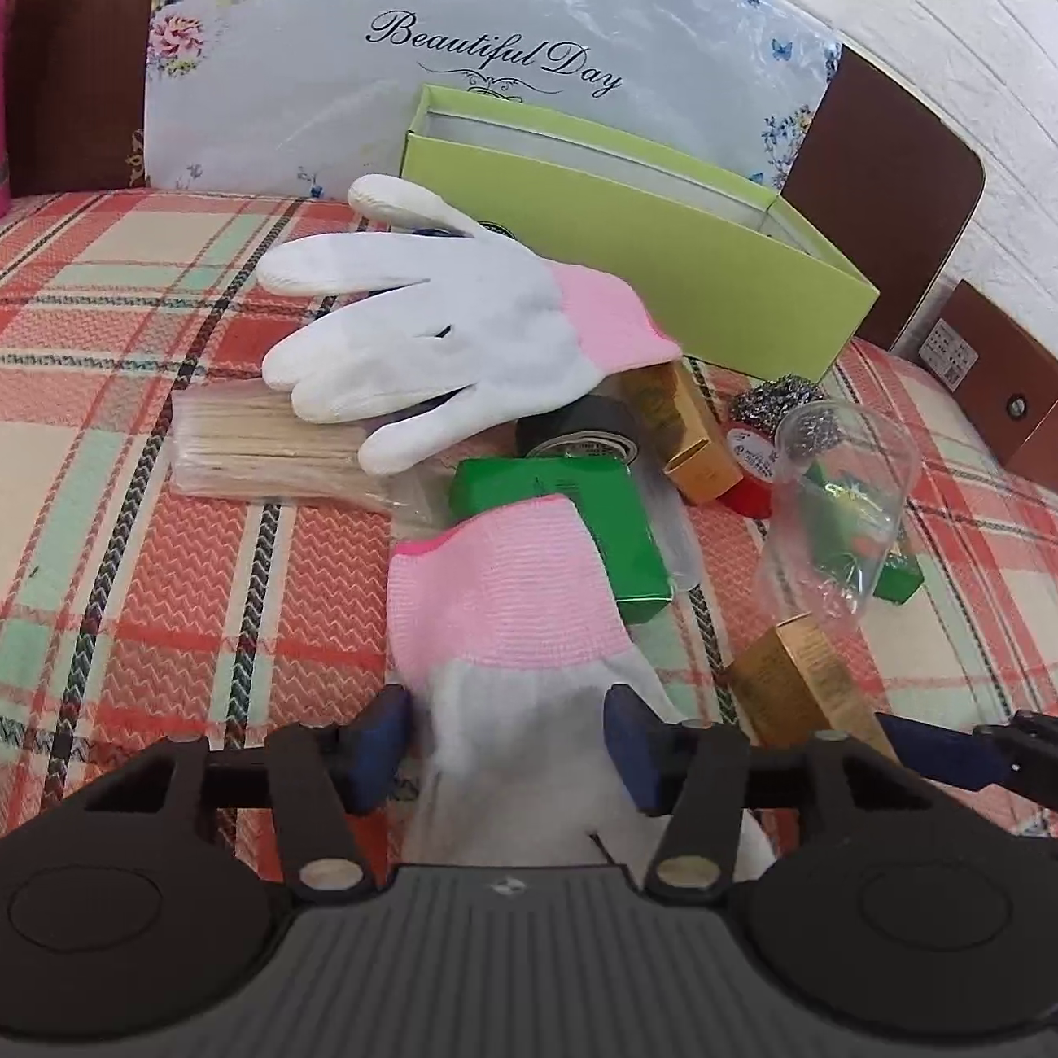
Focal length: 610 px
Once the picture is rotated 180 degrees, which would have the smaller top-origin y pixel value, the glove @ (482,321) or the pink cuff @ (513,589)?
The pink cuff
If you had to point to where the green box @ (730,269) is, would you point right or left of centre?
Right
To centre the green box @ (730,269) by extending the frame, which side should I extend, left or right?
Right
